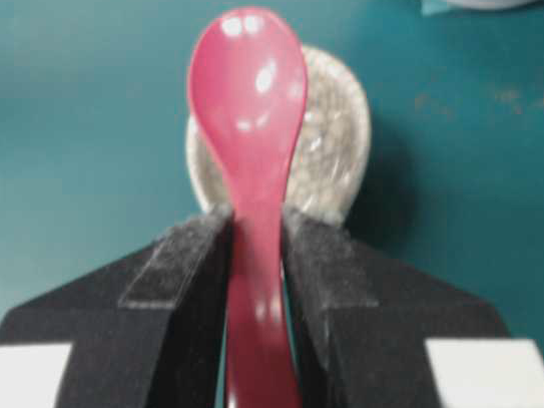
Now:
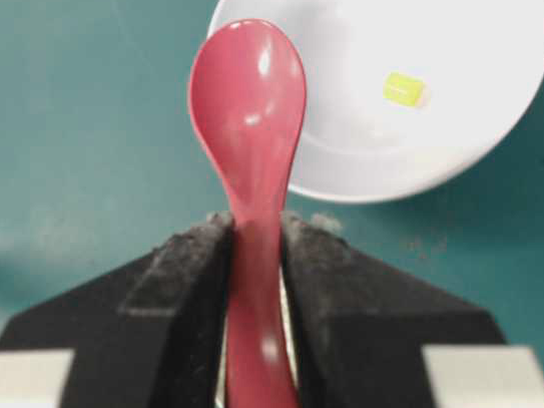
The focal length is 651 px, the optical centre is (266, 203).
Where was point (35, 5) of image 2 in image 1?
out of view
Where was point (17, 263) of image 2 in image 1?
out of view
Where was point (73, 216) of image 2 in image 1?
[66, 26]
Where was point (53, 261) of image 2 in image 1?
[24, 67]
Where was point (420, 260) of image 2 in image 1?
[506, 104]
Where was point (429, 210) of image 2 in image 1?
[524, 55]
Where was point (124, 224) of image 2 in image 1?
[127, 39]
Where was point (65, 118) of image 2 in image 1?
out of view
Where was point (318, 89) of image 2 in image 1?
out of view
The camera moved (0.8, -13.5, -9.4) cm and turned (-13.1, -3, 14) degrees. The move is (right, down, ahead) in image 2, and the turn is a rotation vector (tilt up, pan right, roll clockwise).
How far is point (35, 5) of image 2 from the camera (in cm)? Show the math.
Match in image 1: out of view, so can't triangulate
Depth ≈ 44.9 cm
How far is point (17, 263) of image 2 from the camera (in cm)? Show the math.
Match in image 1: out of view, so can't triangulate
Depth ≈ 38.8 cm
